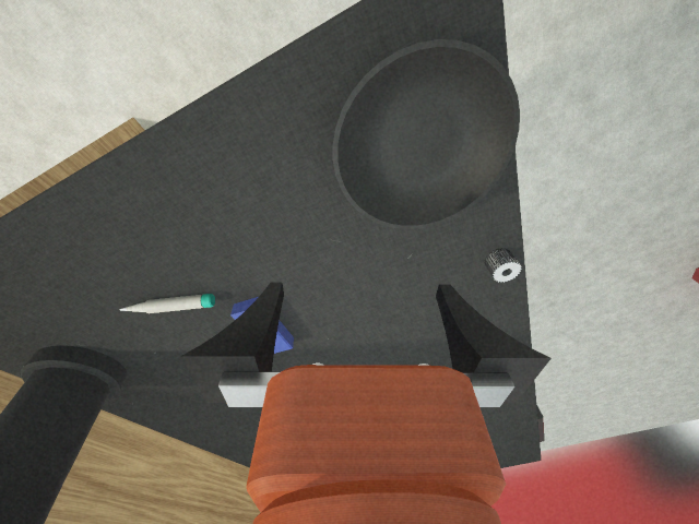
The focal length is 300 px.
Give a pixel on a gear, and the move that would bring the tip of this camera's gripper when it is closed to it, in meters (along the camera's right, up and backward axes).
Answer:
(502, 265), offset (0.124, 0.010, -0.103)

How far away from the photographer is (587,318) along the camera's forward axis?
6.115 ft

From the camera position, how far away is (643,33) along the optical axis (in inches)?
35.74

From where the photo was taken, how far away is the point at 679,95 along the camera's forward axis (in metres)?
1.033

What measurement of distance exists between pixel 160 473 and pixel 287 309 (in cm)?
64.0

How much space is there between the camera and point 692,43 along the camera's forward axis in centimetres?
93.3

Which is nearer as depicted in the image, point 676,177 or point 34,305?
point 34,305

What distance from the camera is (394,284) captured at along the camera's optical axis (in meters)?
0.287

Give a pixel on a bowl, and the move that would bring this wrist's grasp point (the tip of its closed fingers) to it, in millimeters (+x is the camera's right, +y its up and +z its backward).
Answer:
[426,133], offset (44, 96, -42)

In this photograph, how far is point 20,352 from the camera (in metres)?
0.316

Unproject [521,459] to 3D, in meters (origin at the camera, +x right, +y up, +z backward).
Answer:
(0.399, -0.458, -0.700)

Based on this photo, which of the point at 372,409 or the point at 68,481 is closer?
the point at 372,409

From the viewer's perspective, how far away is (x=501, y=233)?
0.837 feet

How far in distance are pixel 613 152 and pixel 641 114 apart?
0.451 feet

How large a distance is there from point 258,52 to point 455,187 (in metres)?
0.929

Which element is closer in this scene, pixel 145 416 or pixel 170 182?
pixel 170 182

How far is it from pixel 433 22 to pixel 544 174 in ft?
4.216

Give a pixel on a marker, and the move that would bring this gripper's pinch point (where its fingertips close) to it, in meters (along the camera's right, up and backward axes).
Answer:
[174,304], offset (-0.162, -0.024, -0.118)

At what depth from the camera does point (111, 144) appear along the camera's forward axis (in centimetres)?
84.6

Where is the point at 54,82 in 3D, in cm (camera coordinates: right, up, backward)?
(-87.0, 52.9, -88.8)
